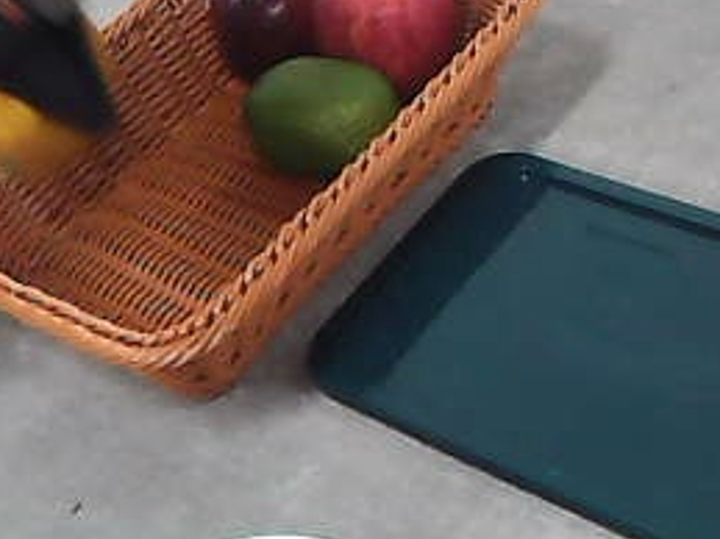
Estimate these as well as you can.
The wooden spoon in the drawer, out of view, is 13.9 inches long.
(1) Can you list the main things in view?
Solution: There is a wicker basket holding green, dark purple, reddish and yellow items, a dark teal tray, a blurry black object and a grey surface.
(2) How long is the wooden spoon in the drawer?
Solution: The wooden spoon is 13.9 inches long.
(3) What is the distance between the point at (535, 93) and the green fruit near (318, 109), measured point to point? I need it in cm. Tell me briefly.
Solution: About 13.2 centimetres, straight-line.
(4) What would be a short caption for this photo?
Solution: Fruit basket beside a tray
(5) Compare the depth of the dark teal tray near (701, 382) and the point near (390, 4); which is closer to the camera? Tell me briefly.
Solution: Looks like the dark teal tray.
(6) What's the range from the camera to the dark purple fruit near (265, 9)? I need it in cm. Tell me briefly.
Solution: 62.3 centimetres.
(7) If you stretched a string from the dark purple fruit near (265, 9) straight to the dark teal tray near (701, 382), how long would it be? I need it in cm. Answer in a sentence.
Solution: The distance is about 28.0 centimetres.
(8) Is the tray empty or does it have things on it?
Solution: The part of the tray in view is empty.
